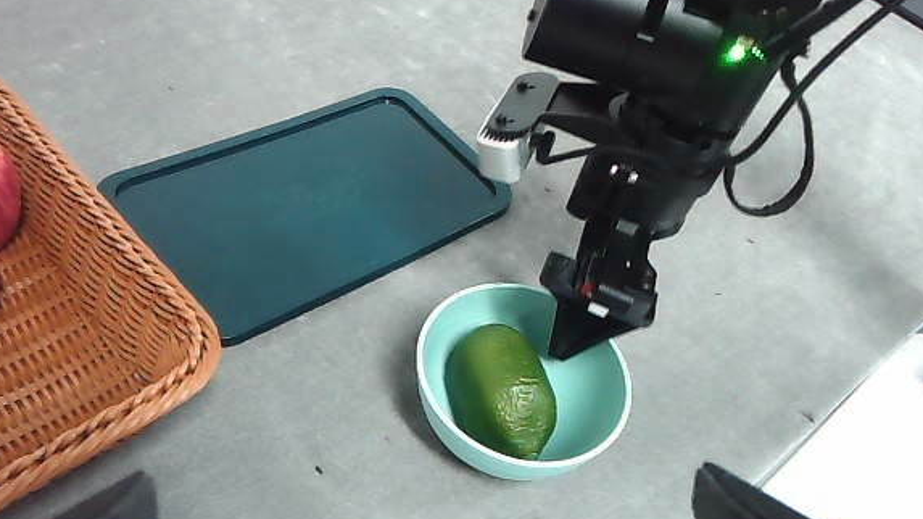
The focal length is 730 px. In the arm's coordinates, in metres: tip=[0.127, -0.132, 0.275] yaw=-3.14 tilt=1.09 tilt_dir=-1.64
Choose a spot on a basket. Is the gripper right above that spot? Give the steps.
Basket: at (95, 344)
Going straight down, the gripper lands: below the picture
Offset right in the picture ~ -0.159 m
Offset up in the picture ~ 0.204 m
Picture right, in the arm's axes = (cos(yaw), sin(yaw)) = (cos(-3.14), sin(-3.14)) = (-1.000, -0.002)
Picture up, in the arm's axes = (-sin(yaw), cos(yaw)) = (0.002, -1.000)
Move = offset right * picture right + offset up * picture up = -0.159 * (-1.000, -0.002) + 0.204 * (0.002, -1.000) = (0.159, -0.204) m
Target = tip + move = (0.127, -0.132) + (0.159, -0.204) = (0.286, -0.336) m
Length of the move = sqrt(0.159**2 + (-0.204)**2) = 0.259 m
Lined up (within 0.02 m)? 0.259 >= 0.02, so no
